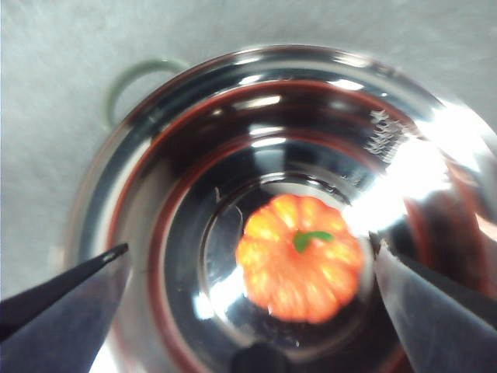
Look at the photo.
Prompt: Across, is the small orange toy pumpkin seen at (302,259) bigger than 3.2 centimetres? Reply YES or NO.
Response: YES.

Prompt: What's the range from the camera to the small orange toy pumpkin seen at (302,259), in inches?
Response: 7.8 inches.

